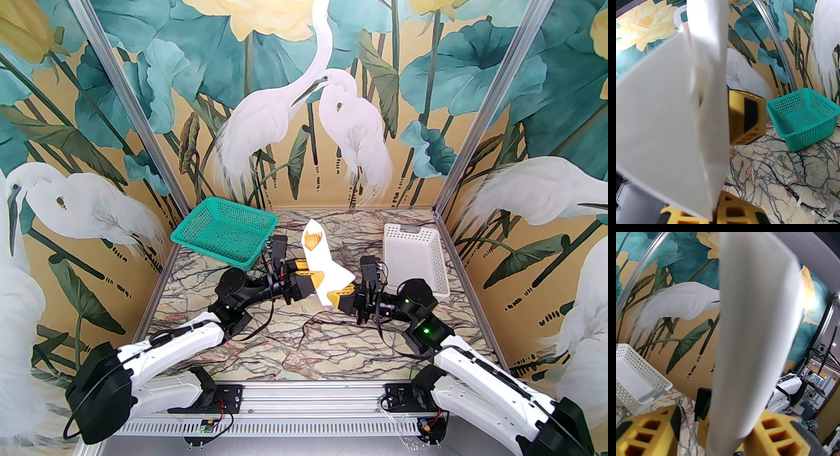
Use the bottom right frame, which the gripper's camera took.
Please identify which of the spot at x=665, y=243 and the napkin roll located at x=754, y=341 is nearest the camera.
The napkin roll located at x=754, y=341

how much deeper in the frame is the spot at x=709, y=345 than the spot at x=635, y=415
About 33.5 cm

Pick the nearer of the spot at x=815, y=400 and the spot at x=616, y=271.
The spot at x=616, y=271

Depth estimate for the spot at x=792, y=247, please.
About 172.9 cm

How far does the camera sit from the spot at x=663, y=390?
About 45.9 cm

How distant is the spot at x=815, y=400 from the napkin roll located at x=754, y=341?
About 450.0 cm

